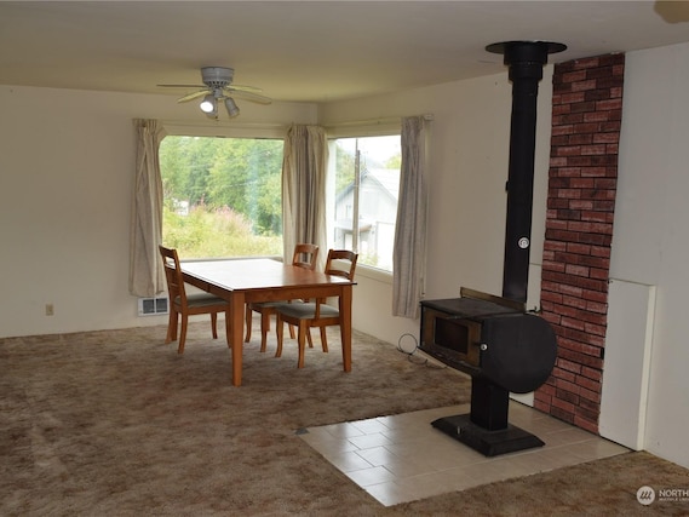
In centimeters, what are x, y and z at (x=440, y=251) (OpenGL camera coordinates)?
(73, 6, -531)

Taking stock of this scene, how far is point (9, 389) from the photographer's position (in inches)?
178

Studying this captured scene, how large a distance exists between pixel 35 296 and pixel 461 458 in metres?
4.15

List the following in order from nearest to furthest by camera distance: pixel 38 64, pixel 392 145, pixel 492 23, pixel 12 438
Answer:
pixel 492 23
pixel 12 438
pixel 38 64
pixel 392 145

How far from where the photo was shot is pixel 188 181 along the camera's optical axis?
666cm

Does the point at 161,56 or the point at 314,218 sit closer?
the point at 161,56

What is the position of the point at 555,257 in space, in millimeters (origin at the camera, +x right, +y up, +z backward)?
(1257, 7, -4170)

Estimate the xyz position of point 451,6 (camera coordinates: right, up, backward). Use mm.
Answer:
(435, 1029, -2851)

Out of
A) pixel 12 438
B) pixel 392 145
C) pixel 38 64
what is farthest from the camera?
pixel 392 145

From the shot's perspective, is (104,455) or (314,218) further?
(314,218)

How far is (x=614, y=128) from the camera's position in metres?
3.79

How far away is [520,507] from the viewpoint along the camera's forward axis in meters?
3.04

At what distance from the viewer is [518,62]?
363cm

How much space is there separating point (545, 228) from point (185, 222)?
12.1 feet

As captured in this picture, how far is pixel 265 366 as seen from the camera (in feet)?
17.0

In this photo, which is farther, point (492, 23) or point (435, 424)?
point (435, 424)

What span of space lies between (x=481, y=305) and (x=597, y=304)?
701 mm

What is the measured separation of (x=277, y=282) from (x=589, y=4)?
2822 millimetres

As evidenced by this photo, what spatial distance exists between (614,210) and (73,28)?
298cm

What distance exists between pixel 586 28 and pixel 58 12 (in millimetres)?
2381

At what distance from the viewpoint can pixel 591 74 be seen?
3.91 metres

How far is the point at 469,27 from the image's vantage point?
3237 millimetres

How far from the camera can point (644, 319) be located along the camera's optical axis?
11.9ft
